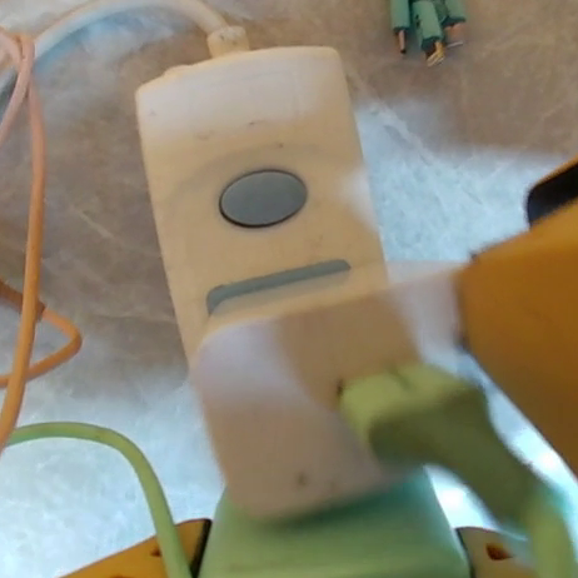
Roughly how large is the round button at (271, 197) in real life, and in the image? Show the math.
Physical size ≈ 2.0 cm
Edge pixels: (221, 206), (307, 191)
Size in pixels = √((307 − 221)² + (206 − 191)²) = 87 px
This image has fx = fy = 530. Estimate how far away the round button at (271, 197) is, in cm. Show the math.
Distance = focal length × physical size / size in pixels = 530 × 2.0 / 87 = 12.2 cm
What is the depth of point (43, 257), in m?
0.141
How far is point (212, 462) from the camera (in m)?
0.150
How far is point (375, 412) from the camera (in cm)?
6.3
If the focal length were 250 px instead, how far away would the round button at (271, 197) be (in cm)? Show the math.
Distance = focal length × physical size / size in pixels = 250 × 2.0 / 87 = 5.7 cm
